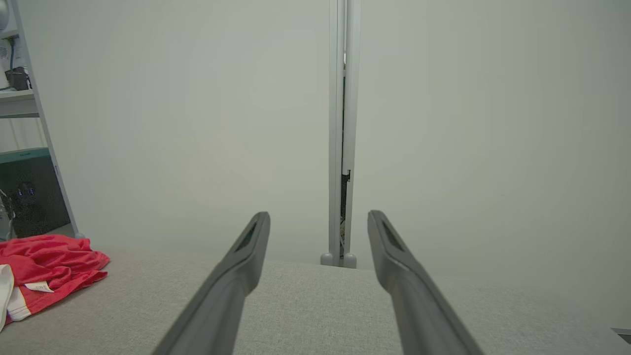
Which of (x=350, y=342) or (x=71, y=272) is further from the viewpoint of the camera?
(x=71, y=272)

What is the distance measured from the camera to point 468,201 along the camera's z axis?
2.097 ft

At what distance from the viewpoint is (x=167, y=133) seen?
0.720 m

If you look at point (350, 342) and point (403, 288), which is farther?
point (350, 342)

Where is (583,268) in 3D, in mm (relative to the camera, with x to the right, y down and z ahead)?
(727, 196, 628)

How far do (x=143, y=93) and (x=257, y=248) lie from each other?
840mm

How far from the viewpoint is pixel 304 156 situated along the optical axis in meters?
0.676

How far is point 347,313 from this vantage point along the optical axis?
335mm

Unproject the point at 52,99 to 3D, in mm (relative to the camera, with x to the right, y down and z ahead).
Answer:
(-855, -316, 748)

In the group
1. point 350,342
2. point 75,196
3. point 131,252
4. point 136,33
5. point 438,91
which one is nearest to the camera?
point 350,342

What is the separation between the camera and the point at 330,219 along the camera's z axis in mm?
716

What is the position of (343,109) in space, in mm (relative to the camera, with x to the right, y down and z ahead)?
(71, -232, 642)

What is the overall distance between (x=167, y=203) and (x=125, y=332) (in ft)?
1.868

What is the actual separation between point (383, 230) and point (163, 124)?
81.5cm

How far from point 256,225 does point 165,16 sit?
0.814 metres

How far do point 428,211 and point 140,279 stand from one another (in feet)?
2.189

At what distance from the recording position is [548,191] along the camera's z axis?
59.6cm

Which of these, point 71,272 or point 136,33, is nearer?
point 71,272

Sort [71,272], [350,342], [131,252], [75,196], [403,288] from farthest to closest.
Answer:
[75,196] > [131,252] > [71,272] > [350,342] > [403,288]

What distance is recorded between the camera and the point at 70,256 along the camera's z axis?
396mm

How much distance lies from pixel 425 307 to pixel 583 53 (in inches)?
31.49

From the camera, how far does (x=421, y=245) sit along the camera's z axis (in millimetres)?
695

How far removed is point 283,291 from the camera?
382 mm
